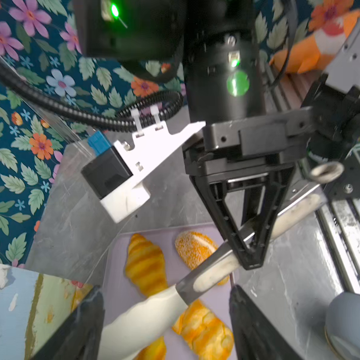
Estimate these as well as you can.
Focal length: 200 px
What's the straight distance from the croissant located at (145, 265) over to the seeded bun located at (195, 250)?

The Euclidean distance from the croissant located at (145, 265) to the seeded bun located at (195, 250) measures 4.0 in.

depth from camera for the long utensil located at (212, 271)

In this image, the depth of the long utensil located at (212, 271) is roughly 6.3 in.

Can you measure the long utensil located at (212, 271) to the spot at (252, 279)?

The spot at (252, 279) lies at a distance from the long utensil located at (212, 271) of about 9.3 in.

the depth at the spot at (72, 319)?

The spot at (72, 319) has a depth from the camera of 2.8 in.

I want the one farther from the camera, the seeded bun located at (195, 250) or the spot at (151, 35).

Comparing how far the seeded bun located at (195, 250) and the spot at (151, 35) are from the camera, the farther is the seeded bun located at (195, 250).

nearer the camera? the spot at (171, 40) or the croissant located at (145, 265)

Between the spot at (171, 40) and the croissant located at (145, 265), the one closer to the camera is the spot at (171, 40).

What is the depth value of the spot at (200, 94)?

Relative to the camera, the spot at (200, 94) sits at a depth of 5.7 in.

